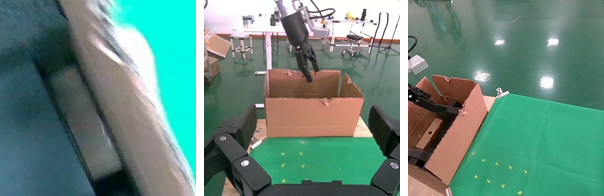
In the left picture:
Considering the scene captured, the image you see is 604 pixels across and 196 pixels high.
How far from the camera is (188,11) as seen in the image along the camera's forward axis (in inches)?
18.21

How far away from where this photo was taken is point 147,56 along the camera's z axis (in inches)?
18.08

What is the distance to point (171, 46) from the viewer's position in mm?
461

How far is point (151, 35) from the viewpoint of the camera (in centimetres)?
46.1

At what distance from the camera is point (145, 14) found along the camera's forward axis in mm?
463
